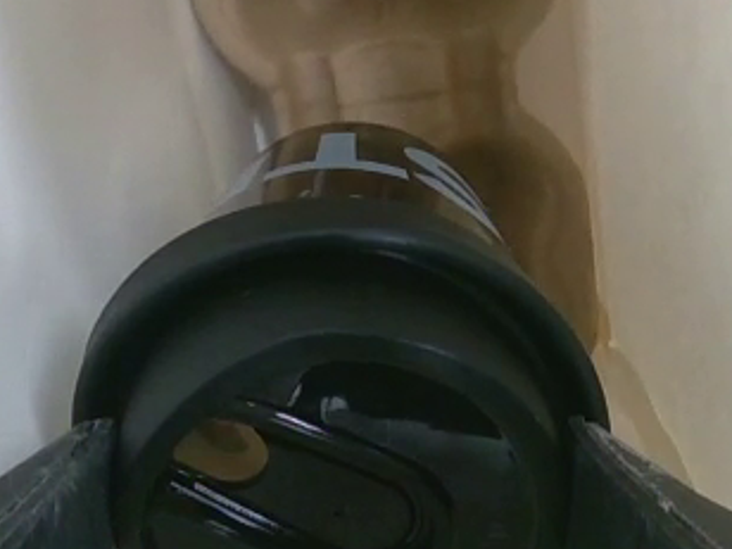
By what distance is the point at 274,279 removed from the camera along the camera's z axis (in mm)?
134

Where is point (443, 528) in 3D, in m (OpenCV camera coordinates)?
(0.012, 0.039, 0.143)

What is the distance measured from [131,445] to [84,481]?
12 millimetres

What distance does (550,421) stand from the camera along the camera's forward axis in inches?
5.35

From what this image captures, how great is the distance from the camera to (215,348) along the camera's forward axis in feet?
0.426

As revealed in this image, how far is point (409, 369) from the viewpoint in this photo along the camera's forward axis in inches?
5.02

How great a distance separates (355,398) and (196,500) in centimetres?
3.0

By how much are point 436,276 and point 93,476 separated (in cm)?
5.6

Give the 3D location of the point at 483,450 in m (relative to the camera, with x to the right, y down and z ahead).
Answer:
(0.017, 0.026, 0.137)

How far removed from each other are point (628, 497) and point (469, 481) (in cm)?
3.2

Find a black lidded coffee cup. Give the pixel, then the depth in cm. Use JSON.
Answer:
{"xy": [345, 507], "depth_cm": 14.4}

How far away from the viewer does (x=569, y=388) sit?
0.472 feet

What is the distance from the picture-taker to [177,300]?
137 millimetres

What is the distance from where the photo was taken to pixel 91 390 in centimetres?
14.3

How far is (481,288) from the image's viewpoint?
0.138 metres
